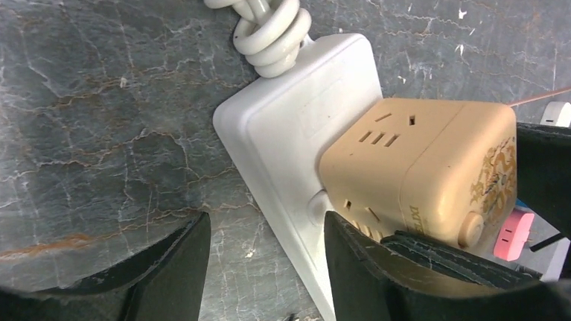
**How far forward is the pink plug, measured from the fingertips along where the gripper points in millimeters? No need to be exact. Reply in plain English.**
That'd be 119 millimeters.

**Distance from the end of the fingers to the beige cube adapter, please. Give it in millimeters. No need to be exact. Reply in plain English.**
70 millimeters, roughly.

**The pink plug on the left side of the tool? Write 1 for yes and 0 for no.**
0

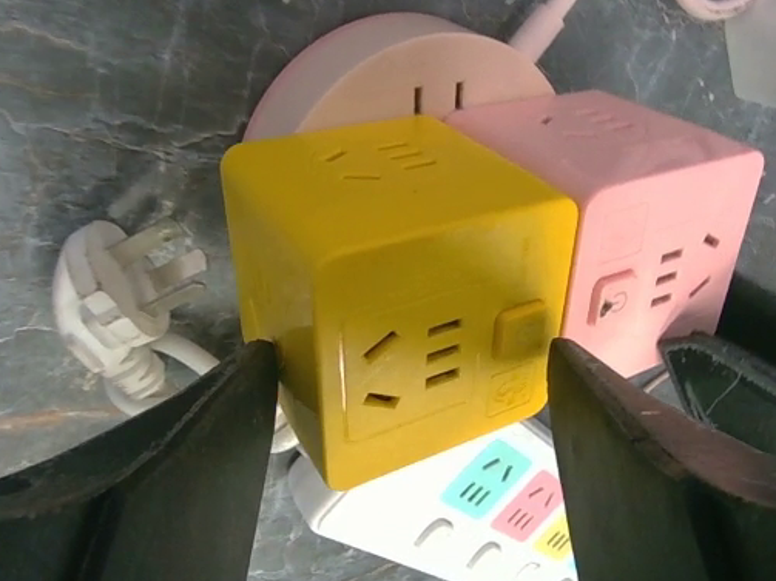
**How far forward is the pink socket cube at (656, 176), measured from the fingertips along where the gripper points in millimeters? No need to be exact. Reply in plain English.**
That'd be 27 millimeters.

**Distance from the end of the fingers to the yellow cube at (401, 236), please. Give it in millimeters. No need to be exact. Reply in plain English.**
40 millimeters, roughly.

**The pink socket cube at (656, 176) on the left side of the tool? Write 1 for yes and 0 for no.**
0

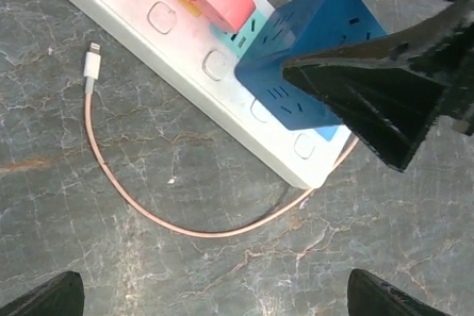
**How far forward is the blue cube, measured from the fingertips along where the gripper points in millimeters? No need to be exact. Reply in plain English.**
That'd be 159 millimeters.

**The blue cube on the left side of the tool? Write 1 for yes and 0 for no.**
0

